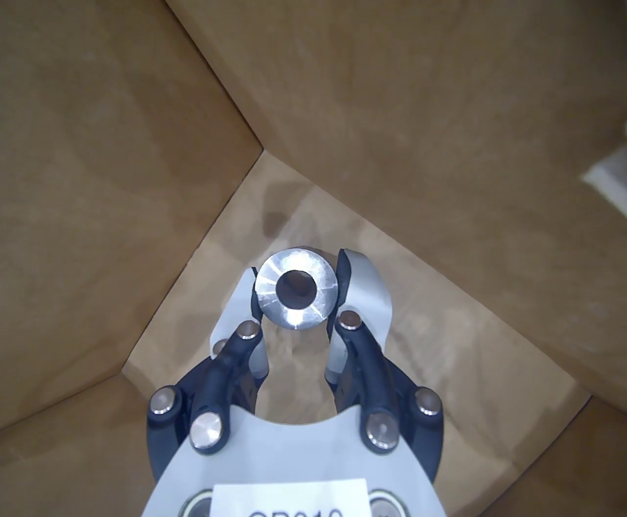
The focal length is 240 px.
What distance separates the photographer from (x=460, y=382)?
166 millimetres

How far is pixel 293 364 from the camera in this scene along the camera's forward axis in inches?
7.28

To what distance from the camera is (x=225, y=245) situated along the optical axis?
19.1cm

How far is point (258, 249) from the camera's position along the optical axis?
0.617 ft

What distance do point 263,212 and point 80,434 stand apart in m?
0.20

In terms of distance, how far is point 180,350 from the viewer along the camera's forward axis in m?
0.20

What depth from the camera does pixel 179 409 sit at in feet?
0.24

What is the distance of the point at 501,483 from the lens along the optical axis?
0.16 m

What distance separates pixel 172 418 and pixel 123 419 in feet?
0.55

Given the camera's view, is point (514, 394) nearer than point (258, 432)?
No

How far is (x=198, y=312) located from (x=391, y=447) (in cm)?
17.3

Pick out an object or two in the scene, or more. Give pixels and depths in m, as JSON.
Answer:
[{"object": "tube", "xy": [318, 300], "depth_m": 0.116}]

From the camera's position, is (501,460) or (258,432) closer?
(258,432)

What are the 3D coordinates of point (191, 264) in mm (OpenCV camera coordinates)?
(-96, 5, 196)

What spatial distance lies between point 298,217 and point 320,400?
0.14m

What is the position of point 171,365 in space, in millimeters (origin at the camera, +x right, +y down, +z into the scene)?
(-115, 90, 198)

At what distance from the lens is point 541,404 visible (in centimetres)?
15.7
